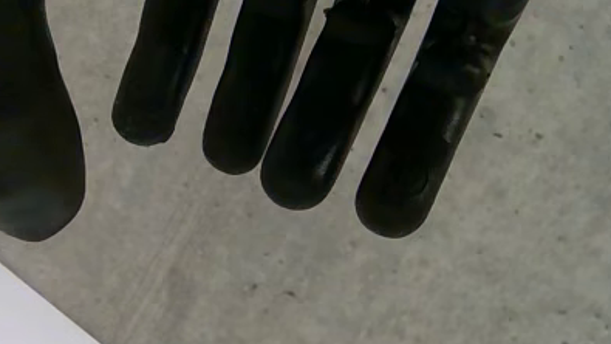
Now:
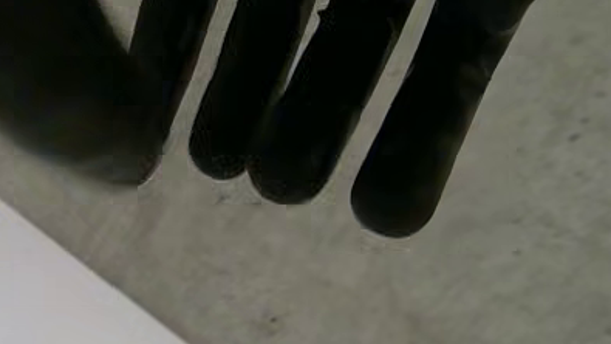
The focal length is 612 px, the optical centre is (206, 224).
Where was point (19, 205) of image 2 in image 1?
[48, 293]
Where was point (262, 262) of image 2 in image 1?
out of view
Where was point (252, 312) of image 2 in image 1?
out of view
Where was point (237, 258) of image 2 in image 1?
out of view
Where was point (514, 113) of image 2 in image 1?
[554, 200]
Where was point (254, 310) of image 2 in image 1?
out of view
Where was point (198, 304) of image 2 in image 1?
out of view
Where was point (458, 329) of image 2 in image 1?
out of view
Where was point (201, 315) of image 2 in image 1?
out of view
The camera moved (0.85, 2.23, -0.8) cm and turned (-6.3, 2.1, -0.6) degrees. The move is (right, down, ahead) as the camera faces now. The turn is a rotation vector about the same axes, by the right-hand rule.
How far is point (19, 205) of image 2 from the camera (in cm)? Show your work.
In image 1: (48, 293)
Lens distortion: small
Without the rotation = (48, 293) rotated by (6.3, -2.1, 0.6) degrees = (25, 224)
Parallax in y = 224 − 205 = 19 px
Pixels from centre = 224 − 224 = 0 px
Depth = (focal length × move down − pixels from centre × move ahead) ÷ parallax = (612 × 2.23 − 0 × (-0.8)) ÷ 19 = (1364.76 − 0) ÷ 19 = 1364.76 ÷ 19 = 71.8 cm
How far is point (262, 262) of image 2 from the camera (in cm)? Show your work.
In image 1: out of view, so can't triangulate
Depth ≈ 62.2 cm
